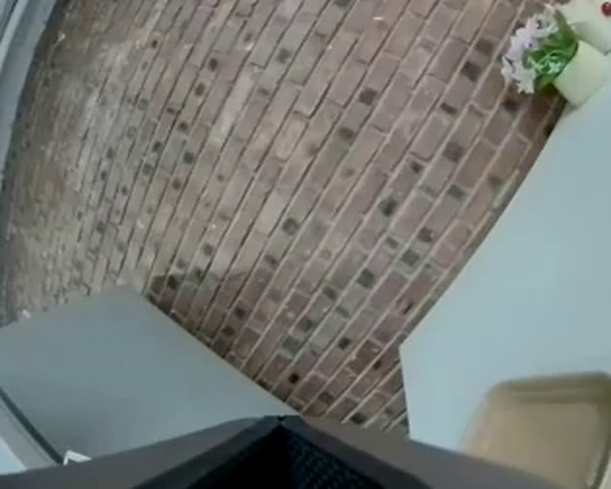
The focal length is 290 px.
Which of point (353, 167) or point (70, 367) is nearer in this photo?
point (70, 367)

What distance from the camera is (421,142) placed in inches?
24.06

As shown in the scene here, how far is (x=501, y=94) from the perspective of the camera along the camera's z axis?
1.828ft

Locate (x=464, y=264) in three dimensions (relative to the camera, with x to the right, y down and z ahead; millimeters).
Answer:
(359, 41, 626)

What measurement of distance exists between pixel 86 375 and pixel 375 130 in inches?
30.77

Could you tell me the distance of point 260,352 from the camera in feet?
2.506

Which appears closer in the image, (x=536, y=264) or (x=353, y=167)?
(x=536, y=264)

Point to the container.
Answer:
[557, 435]

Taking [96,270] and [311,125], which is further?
[96,270]

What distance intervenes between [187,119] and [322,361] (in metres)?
0.734

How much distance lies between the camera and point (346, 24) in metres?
0.604

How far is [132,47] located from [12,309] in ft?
4.526

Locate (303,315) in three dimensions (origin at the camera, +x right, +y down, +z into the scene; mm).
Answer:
(-4, 178, 723)

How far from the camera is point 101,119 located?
2.546 feet

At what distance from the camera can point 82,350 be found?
482mm

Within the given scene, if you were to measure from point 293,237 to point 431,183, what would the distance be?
0.334m

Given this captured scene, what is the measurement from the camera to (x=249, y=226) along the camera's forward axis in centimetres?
72.1

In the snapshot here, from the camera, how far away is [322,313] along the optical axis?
0.711 metres
